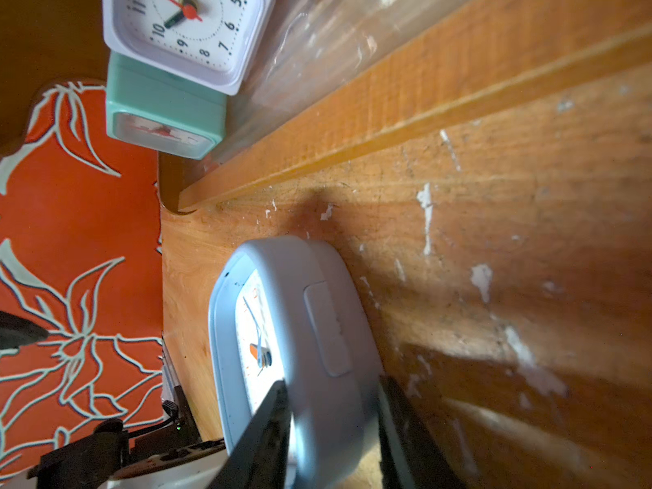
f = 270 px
Q1. Which of the two, the surface at <390, 250> or the surface at <197, 302>, is further from the camera?
(A) the surface at <390, 250>
(B) the surface at <197, 302>
A1. (B)

Q2. Which of the two, the surface at <217, 333> or the surface at <92, 248>, is further from the camera?
(A) the surface at <92, 248>
(B) the surface at <217, 333>
A2. (A)

Q3. Which of the two, the surface at <301, 356> or the surface at <118, 432>, is further from the camera?
(A) the surface at <301, 356>
(B) the surface at <118, 432>
A3. (B)

Q4. Guess how far the surface at <176, 200> is from the lens.
(A) 29.6 cm
(B) 13.7 cm
A4. (A)

Q5. Let me check the distance from the surface at <197, 302> to the surface at <301, 356>.
(A) 15.1 cm
(B) 128.4 cm
(C) 63.0 cm
(D) 30.9 cm
A5. (D)

